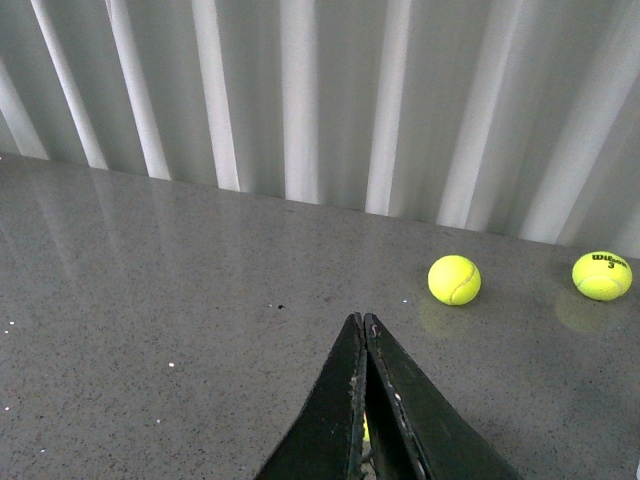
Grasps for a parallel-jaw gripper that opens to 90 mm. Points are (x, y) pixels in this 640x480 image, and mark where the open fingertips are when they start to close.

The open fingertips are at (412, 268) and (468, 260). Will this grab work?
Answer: No

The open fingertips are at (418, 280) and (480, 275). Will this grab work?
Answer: Yes

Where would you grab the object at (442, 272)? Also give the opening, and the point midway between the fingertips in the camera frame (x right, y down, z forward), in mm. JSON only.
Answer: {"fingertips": [[425, 271], [484, 289]], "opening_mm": 77, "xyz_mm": [178, 46, 528]}

